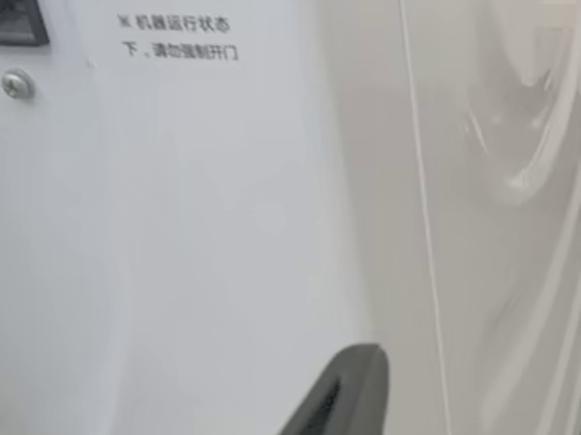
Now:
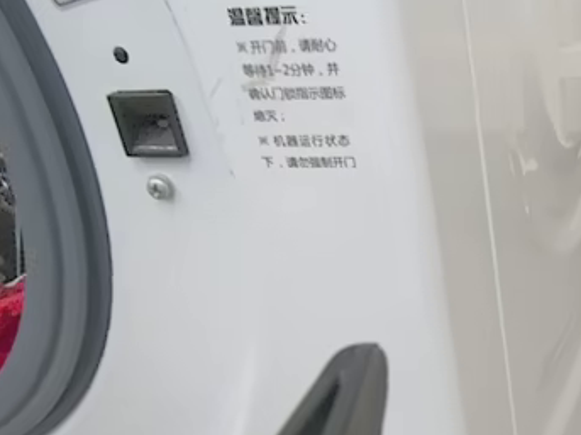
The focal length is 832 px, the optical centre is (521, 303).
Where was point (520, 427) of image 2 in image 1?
[452, 389]
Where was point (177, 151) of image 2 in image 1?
[34, 39]
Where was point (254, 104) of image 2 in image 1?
out of view
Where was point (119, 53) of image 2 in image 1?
out of view
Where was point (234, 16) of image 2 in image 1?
out of view
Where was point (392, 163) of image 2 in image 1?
[281, 55]
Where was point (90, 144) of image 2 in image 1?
out of view
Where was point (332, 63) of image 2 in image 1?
out of view
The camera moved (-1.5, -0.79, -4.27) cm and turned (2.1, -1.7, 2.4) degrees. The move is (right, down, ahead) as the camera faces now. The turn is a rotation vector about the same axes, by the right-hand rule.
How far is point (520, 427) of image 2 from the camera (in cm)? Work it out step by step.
In image 1: (452, 389)
Lens distortion: small
With the camera's turn undone = (452, 389) rotated by (-2.1, 1.7, -2.4) degrees = (481, 422)
Parallax in x = 481 - 520 = -39 px
Pixels from centre = 481 - 521 = -40 px
Depth = (focal length * move right - pixels from centre * move ahead) / parallax = (832 * (-1.5) - (-40) * (-4.27)) / (-39) = (-1248 - 170.8) / (-39) = -1418.8 / (-39) = 36.4 cm
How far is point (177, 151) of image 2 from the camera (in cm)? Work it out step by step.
In image 1: (34, 39)
Lens distortion: small
With the camera's turn undone = (34, 39) rotated by (-2.1, 1.7, -2.4) degrees = (62, 96)
Parallax in x = 62 - 177 = -115 px
Pixels from centre = 62 - 521 = -459 px
Depth = (focal length * move right - pixels from centre * move ahead) / parallax = (832 * (-1.5) - (-459) * (-4.27)) / (-115) = (-1248 - 1959.93) / (-115) = -3207.93 / (-115) = 27.9 cm
